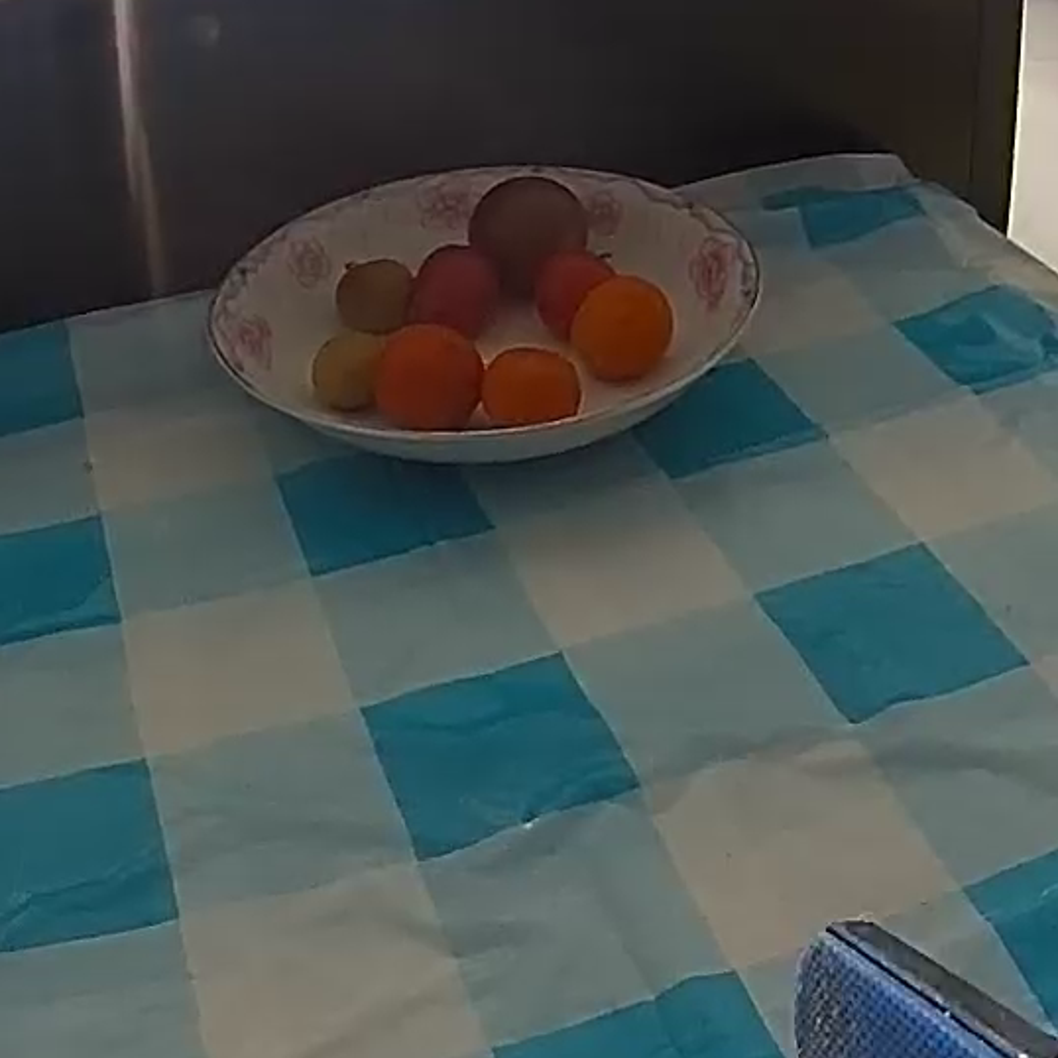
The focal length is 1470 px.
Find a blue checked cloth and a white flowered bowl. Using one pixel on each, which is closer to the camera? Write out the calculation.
Blue checked cloth: at (323, 870), depth ≈ 32.4 cm
White flowered bowl: at (280, 301), depth ≈ 49.1 cm
Compare the depths: 32.4 < 49.1
Closer to the camera: blue checked cloth
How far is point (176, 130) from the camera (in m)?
0.492
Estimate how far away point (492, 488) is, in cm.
42.5
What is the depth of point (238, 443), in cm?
46.5
